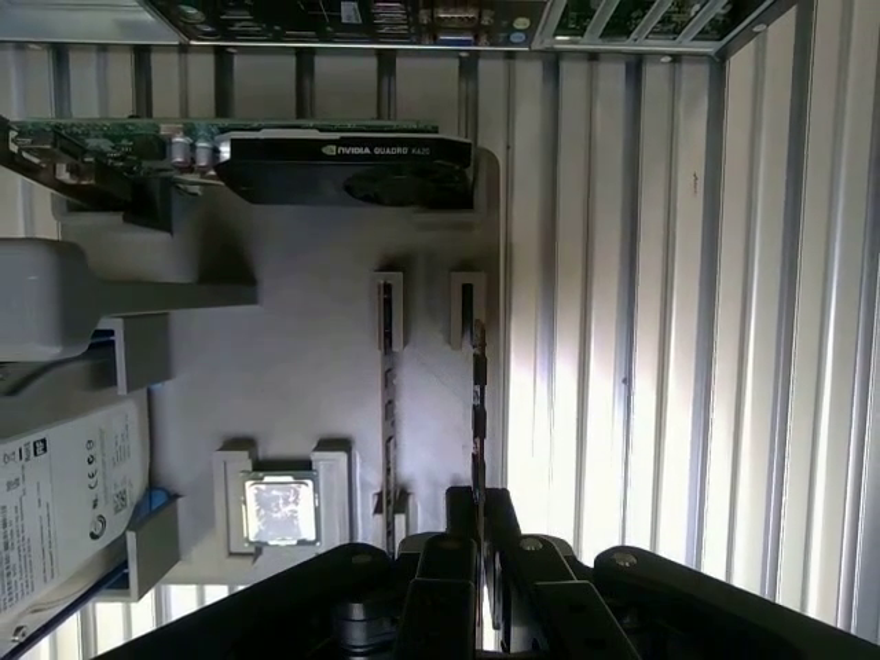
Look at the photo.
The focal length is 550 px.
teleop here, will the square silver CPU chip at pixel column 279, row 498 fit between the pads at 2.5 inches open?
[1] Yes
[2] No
[1] Yes
